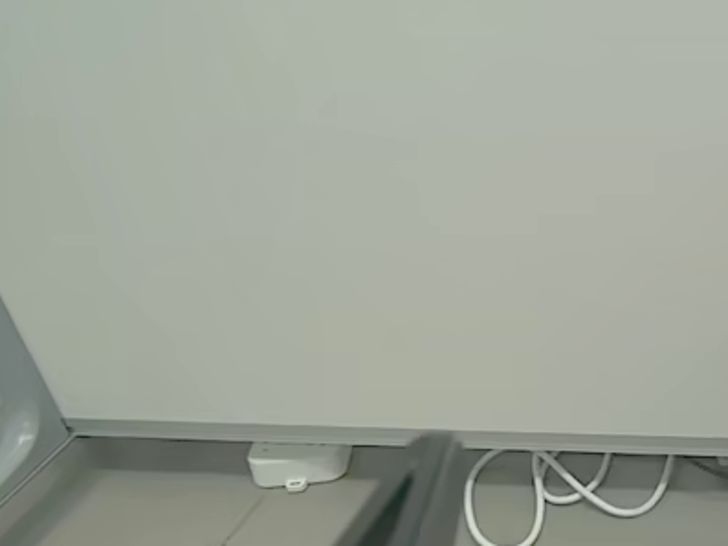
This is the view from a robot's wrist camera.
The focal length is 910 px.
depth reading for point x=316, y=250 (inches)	31.4
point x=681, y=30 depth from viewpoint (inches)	23.7
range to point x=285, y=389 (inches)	34.8
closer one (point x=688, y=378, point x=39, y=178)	point x=688, y=378
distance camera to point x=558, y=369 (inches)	30.0
